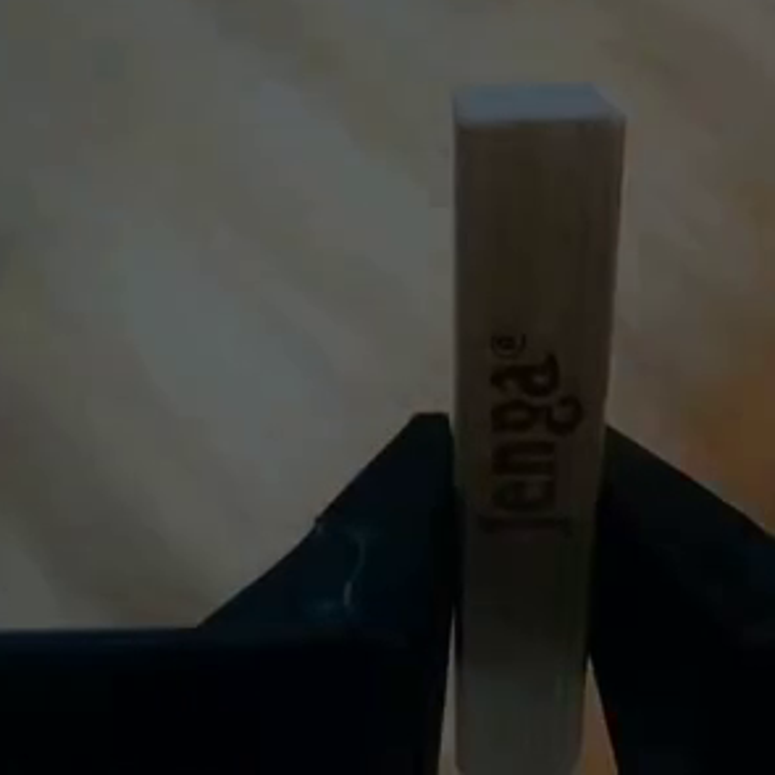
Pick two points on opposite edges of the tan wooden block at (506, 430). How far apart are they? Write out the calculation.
Actual span ~ 1.4 cm
Edge pixels: (453, 430), (605, 431)
Apparent span = sqrt((605 - 453)**2 + (431 - 430)**2) = 152 px
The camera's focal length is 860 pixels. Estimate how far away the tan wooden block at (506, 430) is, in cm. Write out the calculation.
Depth = focal length * actual span / apparent span = 860 * 1.4 / 152 = 7.9 cm
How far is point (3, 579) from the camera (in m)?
0.231
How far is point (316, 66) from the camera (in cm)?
23.5
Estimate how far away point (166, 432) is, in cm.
23.1
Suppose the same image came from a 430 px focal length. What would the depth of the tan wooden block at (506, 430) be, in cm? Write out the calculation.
Depth = focal length * actual span / apparent span = 430 * 1.4 / 152 = 4.0 cm
